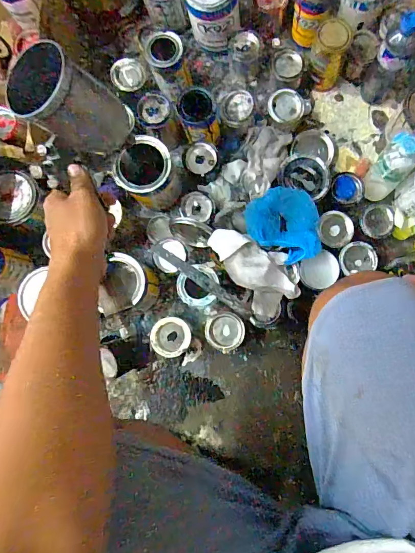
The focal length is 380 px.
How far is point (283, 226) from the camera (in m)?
0.680
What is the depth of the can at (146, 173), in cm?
72.0
